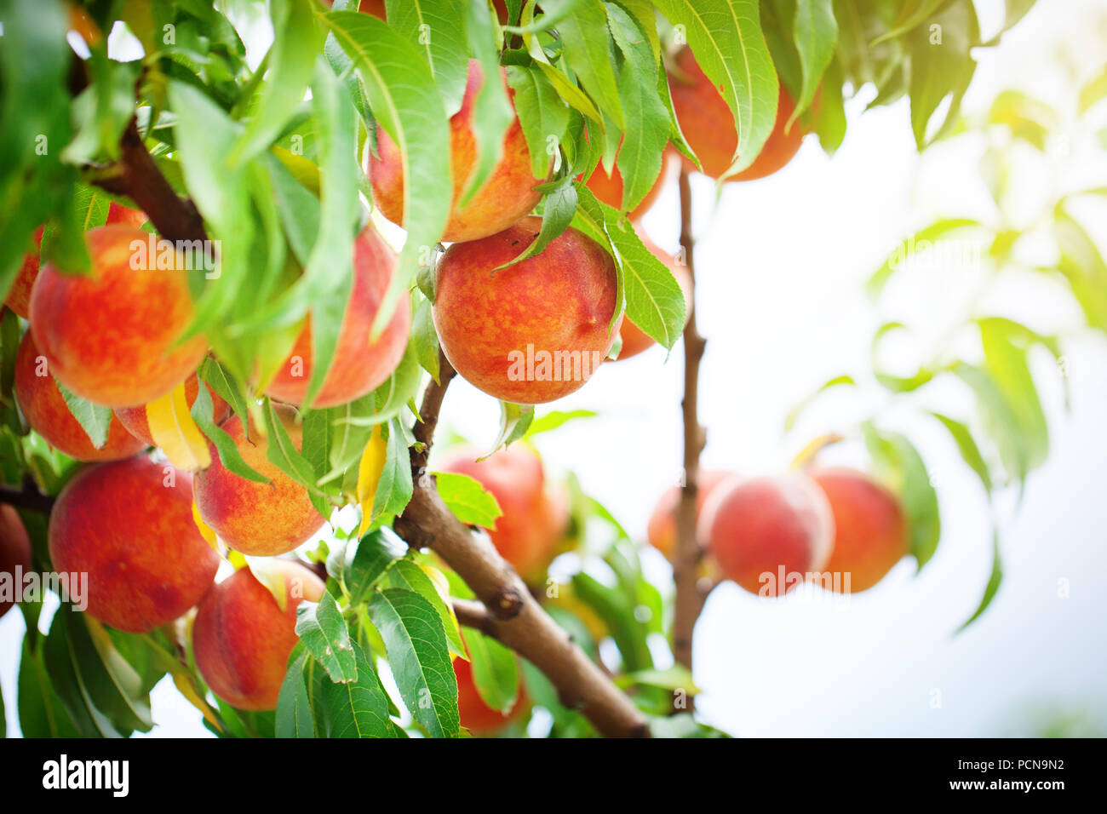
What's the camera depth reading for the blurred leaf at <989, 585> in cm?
85.5 centimeters

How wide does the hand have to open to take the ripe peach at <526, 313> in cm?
7.0 centimeters

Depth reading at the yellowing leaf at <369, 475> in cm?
51.3 centimeters

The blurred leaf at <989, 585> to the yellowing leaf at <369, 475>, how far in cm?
50.1 centimeters

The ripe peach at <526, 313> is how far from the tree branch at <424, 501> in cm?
11.7 centimeters

